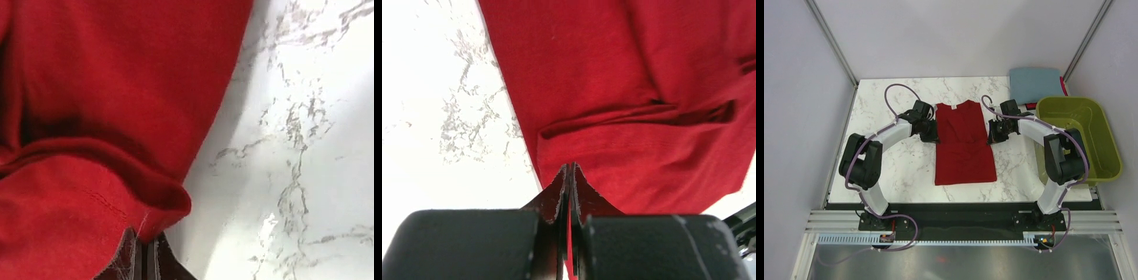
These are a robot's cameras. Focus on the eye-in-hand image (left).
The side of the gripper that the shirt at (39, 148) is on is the left.
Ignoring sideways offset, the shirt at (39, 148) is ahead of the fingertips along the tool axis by 3.7 centimetres.
